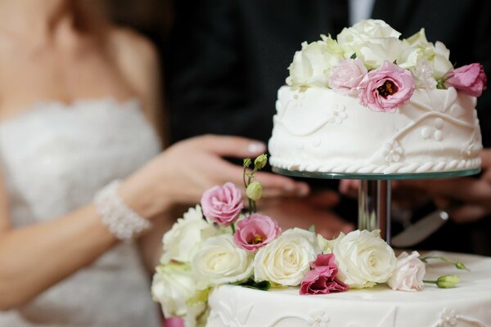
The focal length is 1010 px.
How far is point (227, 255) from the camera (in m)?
0.914
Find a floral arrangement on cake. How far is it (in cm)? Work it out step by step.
Location: (381, 65)
Opposite edges: (293, 60), (484, 73)
Size in the image = √((484 − 293)² + (73 − 60)²) = 191 px
Physical size ≈ 17.4 cm
Distance from the camera = focal length × physical size ÷ size in the image = 1010 × 17.4 ÷ 191 = 92.0 cm
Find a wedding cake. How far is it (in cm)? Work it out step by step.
Location: (376, 106)
Opposite edges: (277, 108), (475, 105)
Size in the image = √((475 − 277)² + (108 − 105)²) = 198 px
Physical size ≈ 18.0 cm
Distance from the camera = focal length × physical size ÷ size in the image = 1010 × 18.0 ÷ 198 = 91.8 cm
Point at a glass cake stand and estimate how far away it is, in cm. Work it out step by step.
Location: (376, 193)
Opposite edges: (272, 170), (479, 172)
Size in the image = √((479 − 272)² + (172 − 170)²) = 207 px
Physical size ≈ 20.2 cm
Distance from the camera = focal length × physical size ÷ size in the image = 1010 × 20.2 ÷ 207 = 98.6 cm
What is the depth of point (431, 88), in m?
0.926
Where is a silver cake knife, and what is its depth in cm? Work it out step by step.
Location: (420, 230)
Opposite edges: (393, 245), (448, 213)
Size in the image = √((448 − 393)² + (245 − 213)²) = 64 px
Physical size ≈ 6.9 cm
Distance from the camera = focal length × physical size ÷ size in the image = 1010 × 6.9 ÷ 64 = 108.9 cm
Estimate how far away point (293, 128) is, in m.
0.957
